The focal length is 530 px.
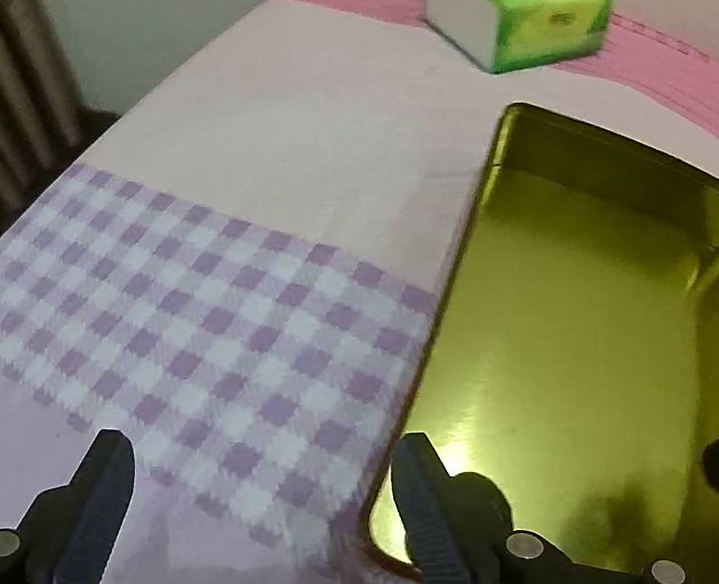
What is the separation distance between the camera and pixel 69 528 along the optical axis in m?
0.072

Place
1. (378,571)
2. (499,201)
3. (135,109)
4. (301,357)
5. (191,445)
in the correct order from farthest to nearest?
(135,109) > (499,201) > (301,357) > (191,445) > (378,571)

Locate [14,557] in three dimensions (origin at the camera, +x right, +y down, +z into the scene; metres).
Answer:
(-0.052, 0.042, 0.061)

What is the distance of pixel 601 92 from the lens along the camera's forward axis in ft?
1.182

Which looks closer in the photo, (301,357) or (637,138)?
(301,357)

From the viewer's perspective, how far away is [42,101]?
0.906 m

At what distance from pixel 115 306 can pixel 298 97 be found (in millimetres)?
187

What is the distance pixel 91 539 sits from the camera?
0.077 m

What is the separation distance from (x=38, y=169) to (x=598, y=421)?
115.3 centimetres

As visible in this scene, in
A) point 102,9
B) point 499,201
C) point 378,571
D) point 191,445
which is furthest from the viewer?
point 102,9

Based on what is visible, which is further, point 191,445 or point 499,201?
point 499,201

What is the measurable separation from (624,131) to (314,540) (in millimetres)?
333

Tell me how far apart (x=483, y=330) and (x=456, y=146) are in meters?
0.128

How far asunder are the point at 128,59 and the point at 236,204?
750 mm

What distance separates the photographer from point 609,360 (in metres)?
0.237

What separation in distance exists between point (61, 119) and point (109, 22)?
0.971 feet

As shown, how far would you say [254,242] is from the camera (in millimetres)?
268

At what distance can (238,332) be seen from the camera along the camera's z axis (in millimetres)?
239

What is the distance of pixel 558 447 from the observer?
214mm

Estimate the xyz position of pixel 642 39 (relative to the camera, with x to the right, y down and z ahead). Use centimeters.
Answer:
(28.9, -24.1, 42.0)

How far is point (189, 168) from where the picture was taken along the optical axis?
29.9cm

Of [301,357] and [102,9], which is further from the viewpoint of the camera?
[102,9]

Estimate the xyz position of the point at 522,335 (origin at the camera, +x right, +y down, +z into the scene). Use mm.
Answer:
(78, 20, 243)
